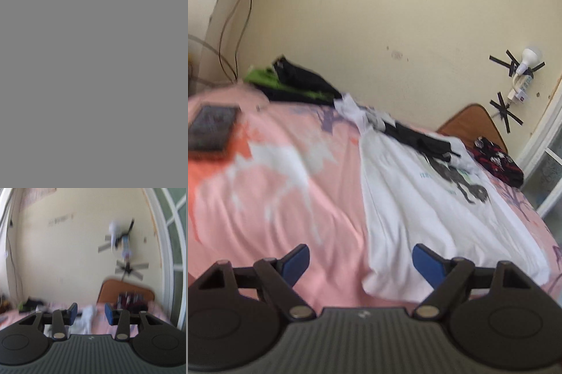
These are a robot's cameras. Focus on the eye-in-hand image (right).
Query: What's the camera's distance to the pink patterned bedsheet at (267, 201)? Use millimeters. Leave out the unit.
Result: 197
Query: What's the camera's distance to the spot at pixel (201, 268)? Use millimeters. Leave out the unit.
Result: 114
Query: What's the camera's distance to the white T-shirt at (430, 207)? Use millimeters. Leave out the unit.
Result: 305
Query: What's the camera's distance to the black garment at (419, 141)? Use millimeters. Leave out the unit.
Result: 503
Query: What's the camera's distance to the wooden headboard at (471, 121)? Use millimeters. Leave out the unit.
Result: 767
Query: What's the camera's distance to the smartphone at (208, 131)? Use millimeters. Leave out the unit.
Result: 219
